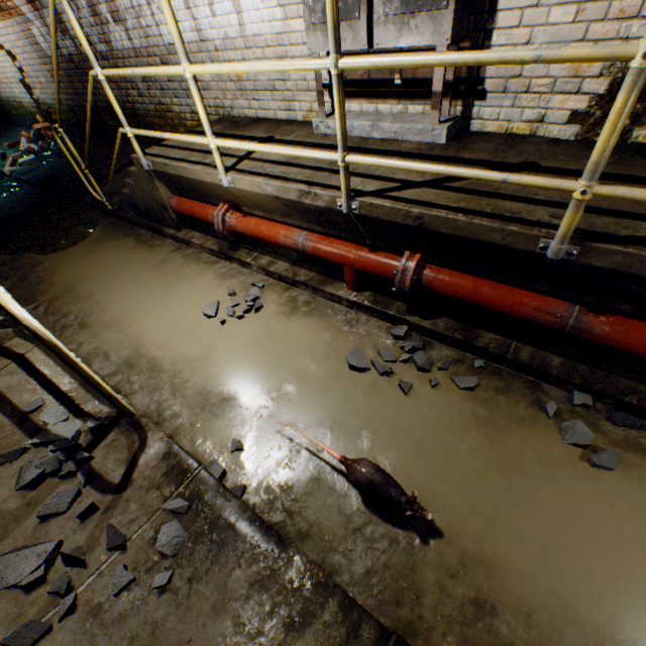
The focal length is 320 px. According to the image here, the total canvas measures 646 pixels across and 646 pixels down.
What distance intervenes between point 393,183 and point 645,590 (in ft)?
8.13

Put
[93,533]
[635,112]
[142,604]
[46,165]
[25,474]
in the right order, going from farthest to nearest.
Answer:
[46,165], [635,112], [25,474], [93,533], [142,604]

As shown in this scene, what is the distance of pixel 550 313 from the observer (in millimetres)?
1902

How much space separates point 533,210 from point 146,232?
443cm

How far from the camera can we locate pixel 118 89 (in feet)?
16.9

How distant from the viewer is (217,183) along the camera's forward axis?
2928 millimetres

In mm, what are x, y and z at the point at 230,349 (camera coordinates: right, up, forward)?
(-772, -224, 2701)

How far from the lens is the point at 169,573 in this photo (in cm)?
152

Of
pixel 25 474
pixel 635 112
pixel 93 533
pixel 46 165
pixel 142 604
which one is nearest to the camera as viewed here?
pixel 142 604

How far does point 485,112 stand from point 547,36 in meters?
0.53

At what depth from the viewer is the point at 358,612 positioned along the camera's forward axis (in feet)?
4.55

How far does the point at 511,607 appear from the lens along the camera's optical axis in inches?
56.2

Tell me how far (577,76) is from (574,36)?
22 cm

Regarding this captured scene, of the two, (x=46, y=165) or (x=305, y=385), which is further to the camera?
(x=46, y=165)

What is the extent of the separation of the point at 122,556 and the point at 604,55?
291 centimetres

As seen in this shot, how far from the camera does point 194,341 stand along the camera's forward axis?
2.82 m

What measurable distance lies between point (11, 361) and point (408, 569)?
2.79 m

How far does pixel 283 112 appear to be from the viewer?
368cm

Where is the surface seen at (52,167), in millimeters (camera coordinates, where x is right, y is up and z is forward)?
(-5447, 3146, 6516)

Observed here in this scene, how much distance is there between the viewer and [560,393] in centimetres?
208

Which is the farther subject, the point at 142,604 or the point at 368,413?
the point at 368,413

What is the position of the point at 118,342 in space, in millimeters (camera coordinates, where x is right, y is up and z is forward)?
(-1858, -179, 2936)

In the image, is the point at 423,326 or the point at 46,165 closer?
the point at 423,326
